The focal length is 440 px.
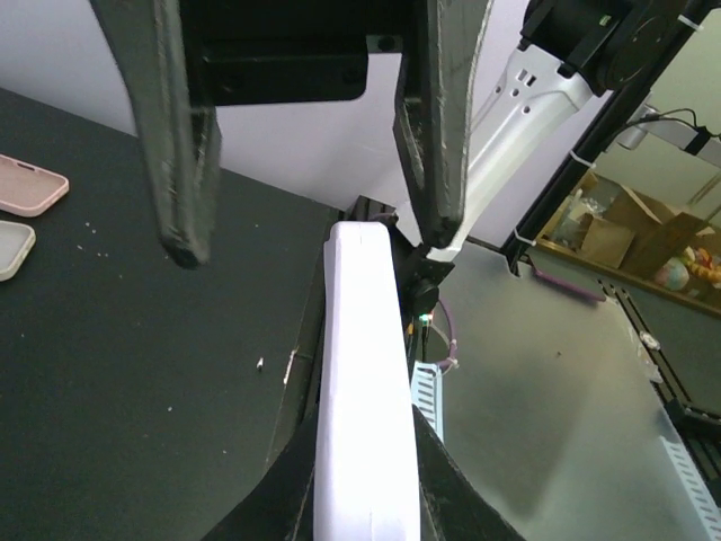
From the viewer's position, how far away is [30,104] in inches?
24.52

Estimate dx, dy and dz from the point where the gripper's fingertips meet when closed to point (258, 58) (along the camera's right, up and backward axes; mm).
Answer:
(-33, 100, -42)

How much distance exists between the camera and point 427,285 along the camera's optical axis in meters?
0.436

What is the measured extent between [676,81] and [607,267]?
3.921 feet

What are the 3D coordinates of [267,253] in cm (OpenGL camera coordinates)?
(-12.3, 2.7, -57.6)

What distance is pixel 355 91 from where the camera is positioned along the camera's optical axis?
156 millimetres

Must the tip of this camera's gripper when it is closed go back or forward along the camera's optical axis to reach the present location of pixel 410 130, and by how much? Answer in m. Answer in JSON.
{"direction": "forward", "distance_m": 0.034}

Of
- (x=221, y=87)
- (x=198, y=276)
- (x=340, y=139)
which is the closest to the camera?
(x=221, y=87)

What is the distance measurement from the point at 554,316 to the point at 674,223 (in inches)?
103.29

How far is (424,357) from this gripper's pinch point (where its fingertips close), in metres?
0.452

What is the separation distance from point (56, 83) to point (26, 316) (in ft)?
1.562

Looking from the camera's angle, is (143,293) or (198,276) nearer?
(143,293)

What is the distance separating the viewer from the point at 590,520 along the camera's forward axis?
45.3 cm

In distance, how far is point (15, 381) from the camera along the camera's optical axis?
0.348 meters

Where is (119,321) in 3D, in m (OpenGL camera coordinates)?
(-0.232, -0.046, -0.421)

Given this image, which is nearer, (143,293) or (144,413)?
(144,413)

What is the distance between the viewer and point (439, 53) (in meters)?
0.094

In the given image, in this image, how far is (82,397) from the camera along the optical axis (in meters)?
0.358

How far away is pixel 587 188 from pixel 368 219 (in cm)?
261.1

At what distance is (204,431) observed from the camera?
0.376 m

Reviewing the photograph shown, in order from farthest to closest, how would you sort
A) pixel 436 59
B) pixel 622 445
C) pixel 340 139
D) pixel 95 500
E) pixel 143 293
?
pixel 340 139 > pixel 622 445 > pixel 143 293 > pixel 95 500 > pixel 436 59

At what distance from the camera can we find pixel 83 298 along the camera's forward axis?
0.426m

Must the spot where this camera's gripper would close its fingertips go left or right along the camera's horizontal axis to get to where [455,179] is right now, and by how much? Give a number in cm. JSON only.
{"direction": "right", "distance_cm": 1.9}

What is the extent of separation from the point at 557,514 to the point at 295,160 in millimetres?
608

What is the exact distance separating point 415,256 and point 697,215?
10.116 feet

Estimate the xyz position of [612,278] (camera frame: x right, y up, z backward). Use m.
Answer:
(1.671, -0.036, -2.935)

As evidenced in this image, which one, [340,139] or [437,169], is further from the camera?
[340,139]
